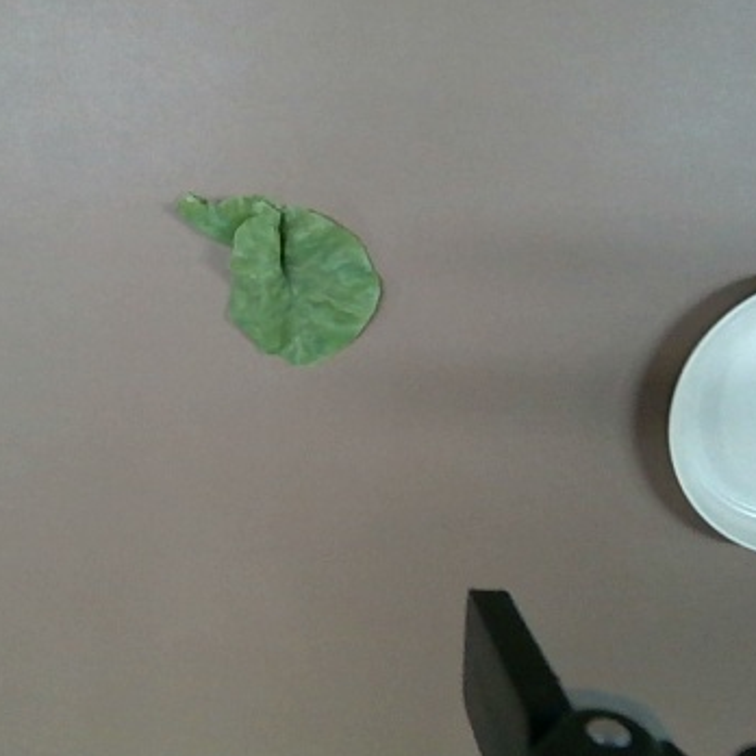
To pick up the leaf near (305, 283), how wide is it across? That'd be about 8.8 cm.
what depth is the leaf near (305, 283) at I'd estimate 57.0 cm.
